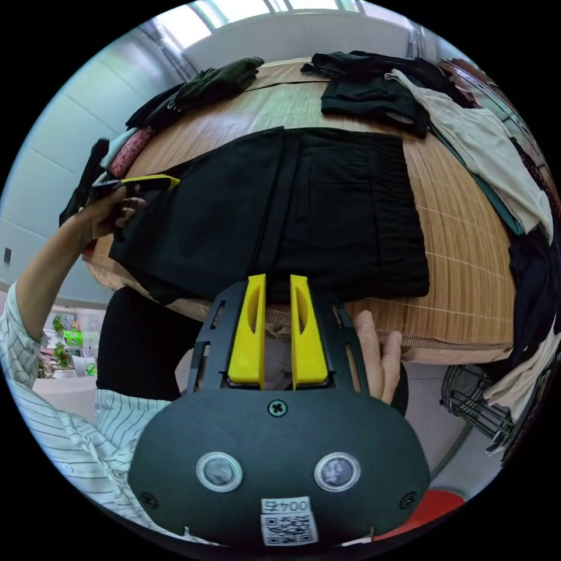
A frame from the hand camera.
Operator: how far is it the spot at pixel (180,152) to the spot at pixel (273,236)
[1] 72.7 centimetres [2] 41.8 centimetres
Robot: [2] 41.8 centimetres
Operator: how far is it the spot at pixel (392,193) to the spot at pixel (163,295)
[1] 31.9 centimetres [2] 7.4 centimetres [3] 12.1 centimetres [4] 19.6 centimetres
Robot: [1] 31.9 centimetres
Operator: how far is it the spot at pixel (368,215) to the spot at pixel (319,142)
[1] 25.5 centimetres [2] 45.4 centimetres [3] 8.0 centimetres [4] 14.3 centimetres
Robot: [4] 14.3 centimetres
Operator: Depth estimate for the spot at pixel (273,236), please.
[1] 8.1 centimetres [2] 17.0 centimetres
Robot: [2] 17.0 centimetres
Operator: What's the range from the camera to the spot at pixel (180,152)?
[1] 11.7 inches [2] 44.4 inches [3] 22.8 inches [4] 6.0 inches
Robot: [1] 11.7 inches
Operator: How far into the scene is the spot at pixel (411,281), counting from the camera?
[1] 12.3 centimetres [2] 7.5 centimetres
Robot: [1] 12.3 centimetres
